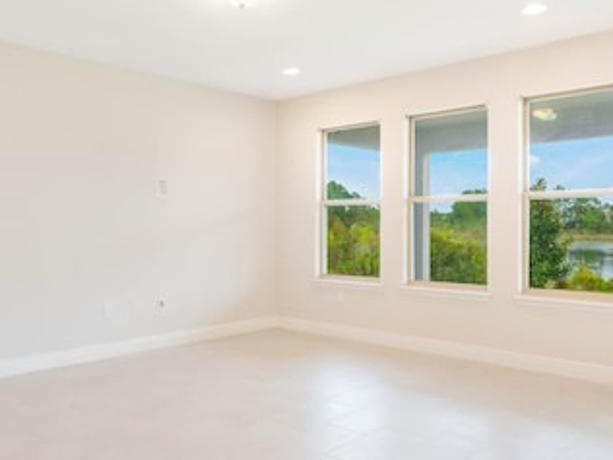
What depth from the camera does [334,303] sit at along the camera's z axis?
6656 millimetres

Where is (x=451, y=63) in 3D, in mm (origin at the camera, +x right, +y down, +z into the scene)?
(1332, -1563, 5663)

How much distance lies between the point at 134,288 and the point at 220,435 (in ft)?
8.38

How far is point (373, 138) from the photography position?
654 centimetres

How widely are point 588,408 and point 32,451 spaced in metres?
3.52

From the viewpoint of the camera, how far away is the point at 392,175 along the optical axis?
618 centimetres

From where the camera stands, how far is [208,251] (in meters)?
6.36

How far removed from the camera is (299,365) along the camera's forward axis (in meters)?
5.23

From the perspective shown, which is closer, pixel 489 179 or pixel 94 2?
pixel 94 2

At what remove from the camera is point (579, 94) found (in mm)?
5121

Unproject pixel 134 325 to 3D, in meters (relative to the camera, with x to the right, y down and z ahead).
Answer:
(-1.67, 0.92, 5.64)

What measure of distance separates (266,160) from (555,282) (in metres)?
3.40

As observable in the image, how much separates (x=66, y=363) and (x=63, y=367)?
0.29 ft

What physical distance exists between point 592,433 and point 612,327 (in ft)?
4.67

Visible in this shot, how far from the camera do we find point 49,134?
16.4ft

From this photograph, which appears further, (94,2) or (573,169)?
(573,169)

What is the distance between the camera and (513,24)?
458cm

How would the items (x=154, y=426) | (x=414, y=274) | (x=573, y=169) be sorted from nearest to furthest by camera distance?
(x=154, y=426) → (x=573, y=169) → (x=414, y=274)

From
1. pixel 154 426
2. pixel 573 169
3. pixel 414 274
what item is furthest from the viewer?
pixel 414 274

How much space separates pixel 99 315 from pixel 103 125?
177 cm

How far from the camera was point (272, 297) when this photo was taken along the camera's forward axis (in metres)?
7.17

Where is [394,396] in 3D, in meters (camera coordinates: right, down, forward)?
(0.62, 1.19, 4.34)

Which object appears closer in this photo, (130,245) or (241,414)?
(241,414)
